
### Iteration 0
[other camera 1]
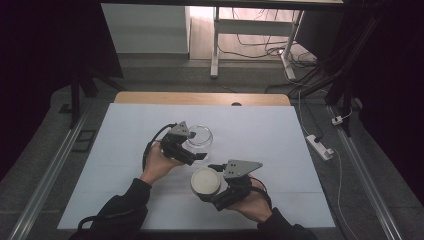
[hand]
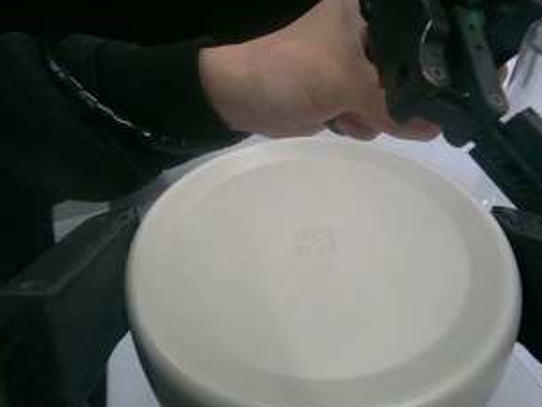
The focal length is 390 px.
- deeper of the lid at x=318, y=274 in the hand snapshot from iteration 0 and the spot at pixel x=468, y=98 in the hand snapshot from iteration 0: The spot at pixel x=468, y=98 in the hand snapshot from iteration 0.
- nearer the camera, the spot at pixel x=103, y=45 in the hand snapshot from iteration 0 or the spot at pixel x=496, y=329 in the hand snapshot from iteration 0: The spot at pixel x=496, y=329 in the hand snapshot from iteration 0.

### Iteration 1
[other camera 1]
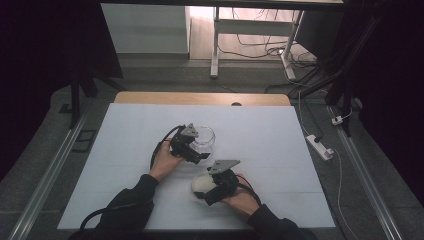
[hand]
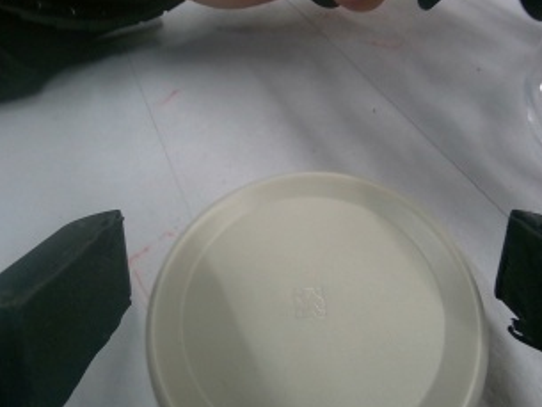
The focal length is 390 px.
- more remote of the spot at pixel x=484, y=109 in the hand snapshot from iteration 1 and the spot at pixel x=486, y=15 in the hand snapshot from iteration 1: The spot at pixel x=486, y=15 in the hand snapshot from iteration 1.
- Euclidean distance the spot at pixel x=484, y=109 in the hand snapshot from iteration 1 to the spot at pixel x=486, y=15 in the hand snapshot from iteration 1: 2.7 inches.
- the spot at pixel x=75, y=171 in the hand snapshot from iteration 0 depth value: 9.5 inches.
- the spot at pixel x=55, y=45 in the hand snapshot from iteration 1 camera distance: 7.4 inches.
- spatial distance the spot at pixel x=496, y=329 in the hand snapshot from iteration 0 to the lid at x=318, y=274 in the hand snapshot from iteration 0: 1.2 inches.
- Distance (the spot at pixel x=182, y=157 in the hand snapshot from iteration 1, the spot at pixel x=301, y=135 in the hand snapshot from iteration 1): 1.9 inches.
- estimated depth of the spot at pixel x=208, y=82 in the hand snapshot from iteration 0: 8.6 inches.
